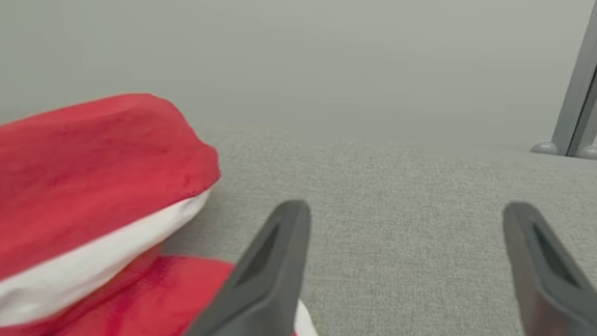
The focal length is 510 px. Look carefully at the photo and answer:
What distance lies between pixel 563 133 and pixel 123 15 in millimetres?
599

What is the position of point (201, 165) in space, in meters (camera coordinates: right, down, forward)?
(-0.046, -0.001, 0.271)

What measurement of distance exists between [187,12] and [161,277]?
51.7 centimetres

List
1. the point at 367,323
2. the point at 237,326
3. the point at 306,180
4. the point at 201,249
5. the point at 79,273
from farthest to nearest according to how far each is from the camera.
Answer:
the point at 306,180, the point at 201,249, the point at 367,323, the point at 79,273, the point at 237,326

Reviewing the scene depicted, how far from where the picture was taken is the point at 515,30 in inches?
23.93

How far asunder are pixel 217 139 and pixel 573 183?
26.7 centimetres

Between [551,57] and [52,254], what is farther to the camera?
[551,57]

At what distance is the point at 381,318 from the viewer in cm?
23.2

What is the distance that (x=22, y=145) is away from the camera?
221 mm

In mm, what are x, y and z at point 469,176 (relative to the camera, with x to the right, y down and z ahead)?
(121, 6, 352)

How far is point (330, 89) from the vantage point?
698 millimetres

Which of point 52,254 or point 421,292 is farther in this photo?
point 421,292

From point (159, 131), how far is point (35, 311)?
0.098 metres

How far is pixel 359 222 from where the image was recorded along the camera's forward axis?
298mm

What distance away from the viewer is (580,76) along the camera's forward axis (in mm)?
619

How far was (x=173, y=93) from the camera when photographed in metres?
0.744

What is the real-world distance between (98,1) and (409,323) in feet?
2.032

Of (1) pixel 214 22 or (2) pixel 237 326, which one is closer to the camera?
(2) pixel 237 326

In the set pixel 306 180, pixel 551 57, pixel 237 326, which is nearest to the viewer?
pixel 237 326

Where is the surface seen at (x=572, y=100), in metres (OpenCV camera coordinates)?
(0.368, -0.094, 0.637)

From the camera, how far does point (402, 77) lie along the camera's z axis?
66.9cm

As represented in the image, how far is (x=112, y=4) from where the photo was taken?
700 mm

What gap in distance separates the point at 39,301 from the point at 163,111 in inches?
4.18
